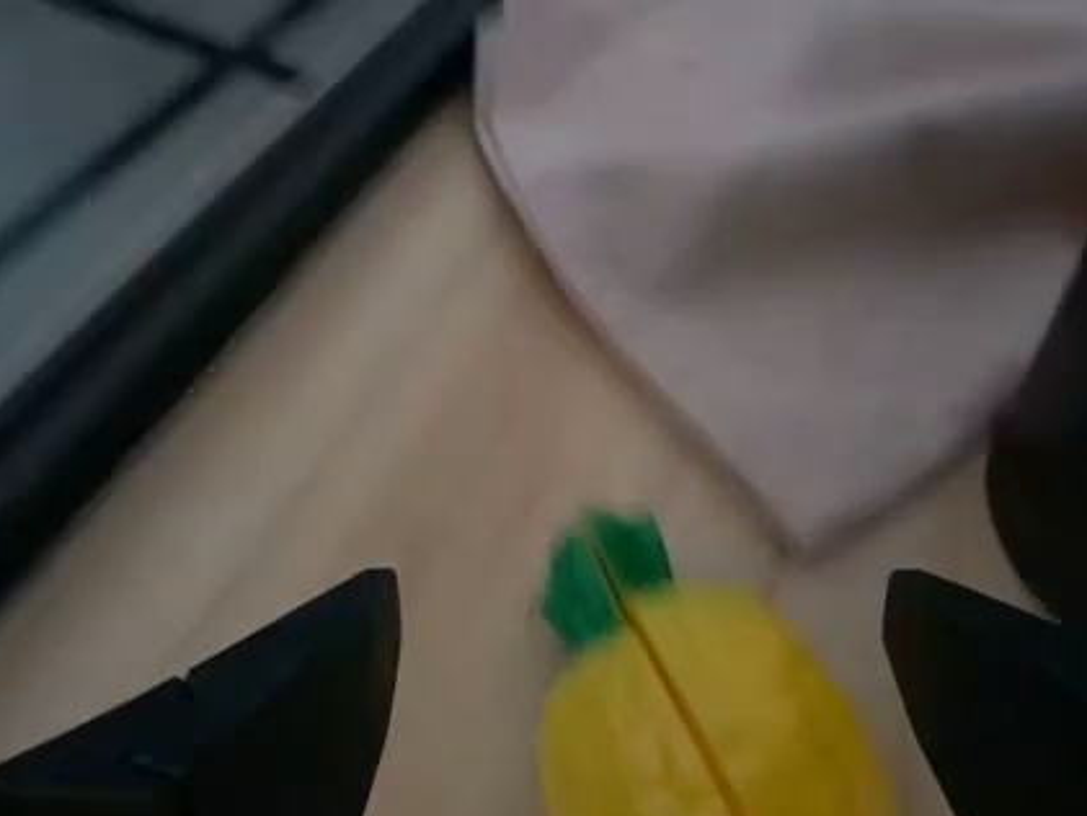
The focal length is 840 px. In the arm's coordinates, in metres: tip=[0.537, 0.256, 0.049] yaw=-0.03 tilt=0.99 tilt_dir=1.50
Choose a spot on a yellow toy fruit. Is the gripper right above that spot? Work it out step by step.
Yellow toy fruit: at (716, 757)
Going straight down, the gripper lands at: (640, 647)
Error right in the image ≈ 0.008 m
Error up in the image ≈ -0.016 m
Image right, in the arm's axes = (cos(yaw), sin(yaw)) = (cos(-0.03), sin(-0.03)) = (1.000, -0.030)
Image up, in the arm's axes = (-sin(yaw), cos(yaw)) = (0.030, 1.000)
Move = error right × image right + error up × image up = 0.008 × (1.000, -0.030) + (-0.016) × (0.030, 1.000) = (0.008, -0.016) m
Goal = tip + move = (0.537, 0.256) + (0.008, -0.016) = (0.545, 0.240) m
Distance to move = √(0.008² + (-0.016)²) = 0.018 m
Lined up (within 0.02 m)? 0.018 < 0.02, so yes
